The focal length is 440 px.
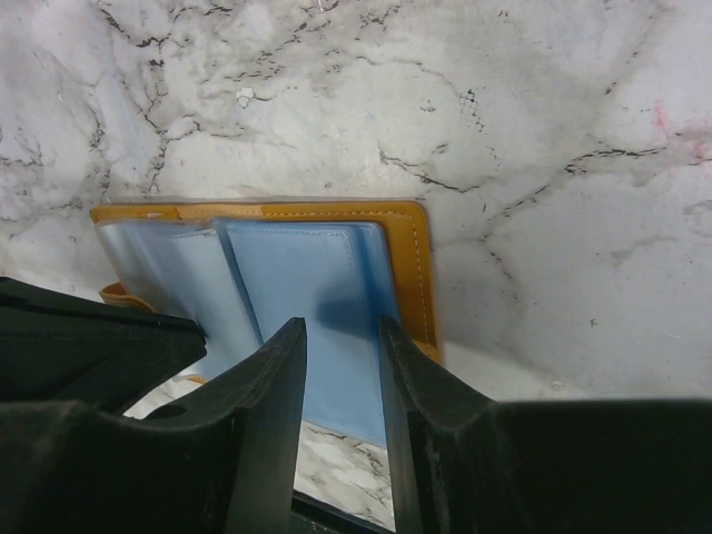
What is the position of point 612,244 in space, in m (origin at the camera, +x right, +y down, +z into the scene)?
(0.064, -0.006, 0.110)

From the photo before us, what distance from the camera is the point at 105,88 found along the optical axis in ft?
0.54

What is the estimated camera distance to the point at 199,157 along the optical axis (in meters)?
0.16

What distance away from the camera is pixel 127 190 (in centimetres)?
18.9

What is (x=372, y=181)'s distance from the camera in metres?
0.13

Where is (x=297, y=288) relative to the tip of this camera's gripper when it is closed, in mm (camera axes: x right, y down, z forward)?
(-16, -13, 7)

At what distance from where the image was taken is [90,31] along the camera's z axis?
6.09 inches

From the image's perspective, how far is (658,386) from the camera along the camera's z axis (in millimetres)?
122

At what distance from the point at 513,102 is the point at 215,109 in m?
0.10

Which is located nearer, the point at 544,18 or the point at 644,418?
the point at 644,418

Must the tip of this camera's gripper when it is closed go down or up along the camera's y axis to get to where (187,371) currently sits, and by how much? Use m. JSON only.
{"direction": "down", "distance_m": 0.035}

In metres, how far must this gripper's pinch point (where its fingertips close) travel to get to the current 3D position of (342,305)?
0.007

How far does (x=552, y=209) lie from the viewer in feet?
0.37

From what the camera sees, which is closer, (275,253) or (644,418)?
(644,418)

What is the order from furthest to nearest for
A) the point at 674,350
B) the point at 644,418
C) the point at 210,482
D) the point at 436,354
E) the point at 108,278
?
the point at 108,278, the point at 436,354, the point at 674,350, the point at 210,482, the point at 644,418

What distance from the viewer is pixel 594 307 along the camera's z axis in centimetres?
12.0

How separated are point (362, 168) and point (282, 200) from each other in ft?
0.12

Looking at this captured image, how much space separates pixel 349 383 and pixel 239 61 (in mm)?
117

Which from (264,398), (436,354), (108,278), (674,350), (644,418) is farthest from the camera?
(108,278)

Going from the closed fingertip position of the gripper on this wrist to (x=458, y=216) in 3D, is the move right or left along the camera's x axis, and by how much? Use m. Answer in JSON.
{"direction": "right", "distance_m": 0.035}

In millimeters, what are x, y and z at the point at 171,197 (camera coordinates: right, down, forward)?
(-76, -29, 178)

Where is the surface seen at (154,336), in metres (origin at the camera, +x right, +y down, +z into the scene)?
(-0.085, 0.028, 0.181)

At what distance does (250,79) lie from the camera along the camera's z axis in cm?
13.4

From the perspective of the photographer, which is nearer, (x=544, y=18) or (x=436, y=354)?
(x=544, y=18)

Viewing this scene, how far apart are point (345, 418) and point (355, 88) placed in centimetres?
12.6

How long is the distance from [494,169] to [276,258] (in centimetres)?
7.9

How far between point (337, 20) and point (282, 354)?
8.7 cm
